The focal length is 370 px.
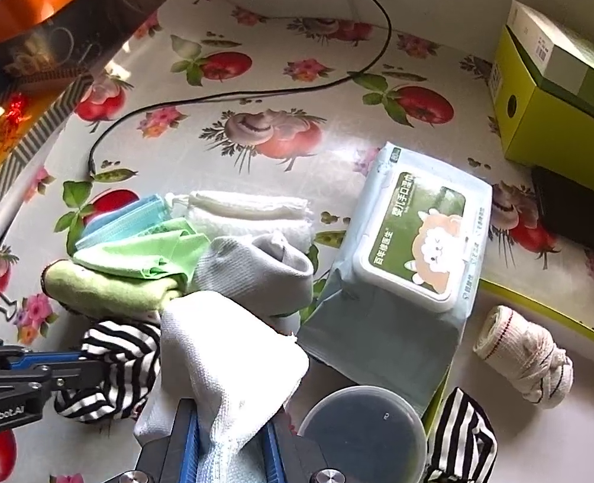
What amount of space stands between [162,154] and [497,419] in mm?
383

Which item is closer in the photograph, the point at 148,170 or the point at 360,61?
the point at 148,170

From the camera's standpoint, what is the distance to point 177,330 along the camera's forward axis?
0.363 ft

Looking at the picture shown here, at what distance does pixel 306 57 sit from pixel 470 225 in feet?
1.069

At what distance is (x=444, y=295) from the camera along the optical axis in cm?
19.1

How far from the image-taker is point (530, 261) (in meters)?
0.275

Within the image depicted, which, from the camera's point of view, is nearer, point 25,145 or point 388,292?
point 388,292

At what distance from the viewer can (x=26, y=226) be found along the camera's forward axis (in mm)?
327

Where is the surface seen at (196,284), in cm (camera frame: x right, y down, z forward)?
(-6.8, 2.9, 23.9)

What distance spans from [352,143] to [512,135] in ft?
0.559

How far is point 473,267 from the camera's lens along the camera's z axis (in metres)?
0.206

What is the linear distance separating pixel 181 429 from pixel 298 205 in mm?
206

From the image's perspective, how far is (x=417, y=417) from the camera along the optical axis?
165 mm

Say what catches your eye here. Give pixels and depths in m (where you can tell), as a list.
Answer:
- black cable [228,95]
- wipes pack [411,250]: 0.206 m
- round lidded tub [369,446]: 0.161 m
- rolled white sock [523,356]: 0.196 m
- shallow yellow-edged tray [581,475]

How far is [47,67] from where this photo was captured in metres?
0.459

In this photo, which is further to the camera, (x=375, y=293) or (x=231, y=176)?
(x=231, y=176)

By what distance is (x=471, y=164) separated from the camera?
1.084ft

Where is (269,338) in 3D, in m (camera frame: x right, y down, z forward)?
(-0.009, 0.031, 0.115)
